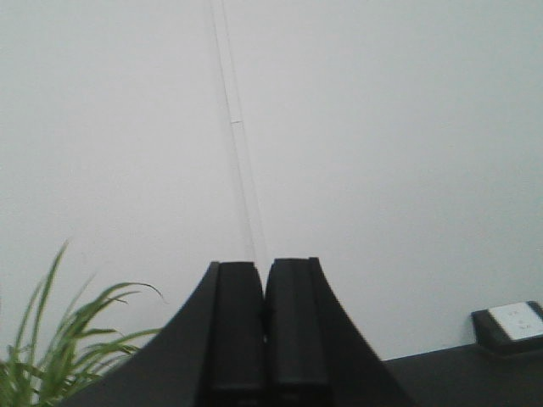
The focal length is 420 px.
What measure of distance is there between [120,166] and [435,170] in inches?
27.58

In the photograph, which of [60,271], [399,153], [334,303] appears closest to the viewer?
[334,303]

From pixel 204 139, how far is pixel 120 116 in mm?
191

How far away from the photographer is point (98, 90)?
0.917m

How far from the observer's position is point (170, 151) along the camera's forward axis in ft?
3.015

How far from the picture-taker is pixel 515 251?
0.950 m

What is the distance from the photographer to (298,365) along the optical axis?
77 mm

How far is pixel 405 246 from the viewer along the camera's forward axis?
93.7 cm

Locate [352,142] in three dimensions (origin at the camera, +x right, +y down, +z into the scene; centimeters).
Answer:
(20.0, -9.9, 94.5)

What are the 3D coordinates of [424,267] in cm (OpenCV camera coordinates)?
(35.8, 18.3, 93.8)

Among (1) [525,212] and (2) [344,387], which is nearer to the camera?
(2) [344,387]

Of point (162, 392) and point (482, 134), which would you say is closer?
point (162, 392)

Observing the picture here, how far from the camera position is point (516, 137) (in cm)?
96.5

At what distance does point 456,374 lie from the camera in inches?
31.84

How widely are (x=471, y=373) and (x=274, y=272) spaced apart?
86.8 cm

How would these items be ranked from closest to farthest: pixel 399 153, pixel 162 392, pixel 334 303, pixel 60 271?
pixel 162 392
pixel 334 303
pixel 60 271
pixel 399 153

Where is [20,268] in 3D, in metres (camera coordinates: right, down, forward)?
(-0.514, 0.175, 0.887)

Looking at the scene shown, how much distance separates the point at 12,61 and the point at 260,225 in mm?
649

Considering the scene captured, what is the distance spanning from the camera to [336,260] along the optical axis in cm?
92.8

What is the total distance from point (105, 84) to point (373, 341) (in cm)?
81.2

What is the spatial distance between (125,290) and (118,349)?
336 mm

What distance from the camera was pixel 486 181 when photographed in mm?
954

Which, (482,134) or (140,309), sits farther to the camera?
(482,134)
